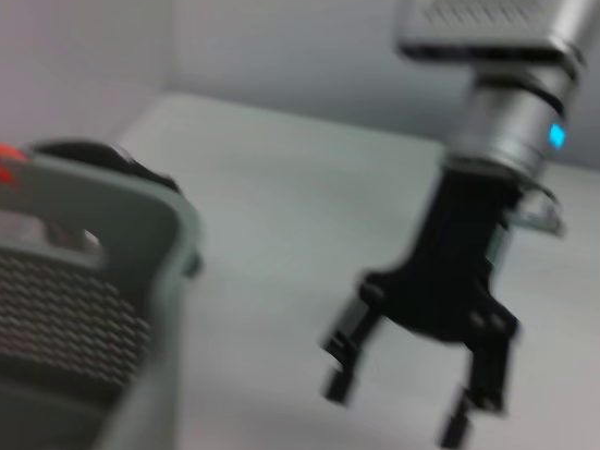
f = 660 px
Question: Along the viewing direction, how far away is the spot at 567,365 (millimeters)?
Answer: 526 millimeters

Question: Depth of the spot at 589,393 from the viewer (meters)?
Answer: 0.502 meters

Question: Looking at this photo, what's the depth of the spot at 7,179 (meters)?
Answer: 0.367 meters

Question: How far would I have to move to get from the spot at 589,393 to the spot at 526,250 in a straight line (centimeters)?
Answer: 17.5 centimeters

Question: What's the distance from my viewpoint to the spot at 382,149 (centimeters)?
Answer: 77.5 centimeters

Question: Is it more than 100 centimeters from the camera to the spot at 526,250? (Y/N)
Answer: N

